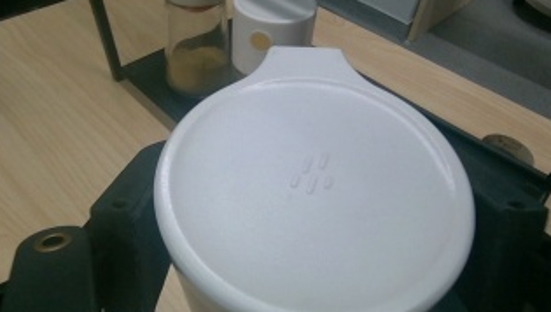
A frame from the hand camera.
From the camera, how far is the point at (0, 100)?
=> 432 mm.
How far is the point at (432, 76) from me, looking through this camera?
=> 508 mm.
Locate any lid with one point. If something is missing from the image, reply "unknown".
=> (315, 191)
